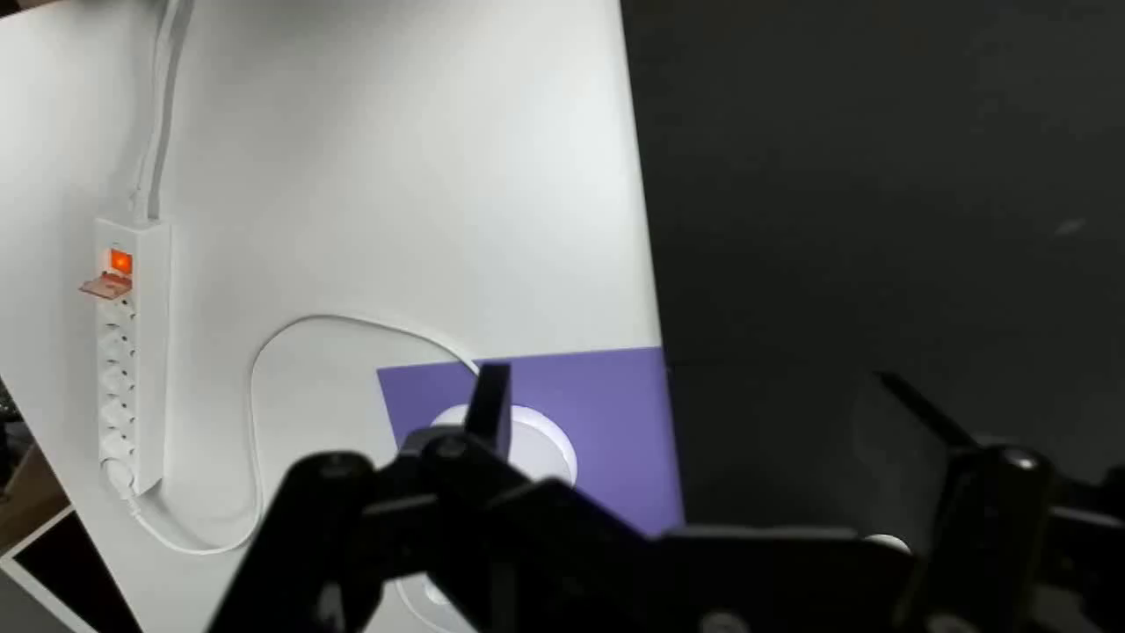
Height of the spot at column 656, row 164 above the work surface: 0.000 meters
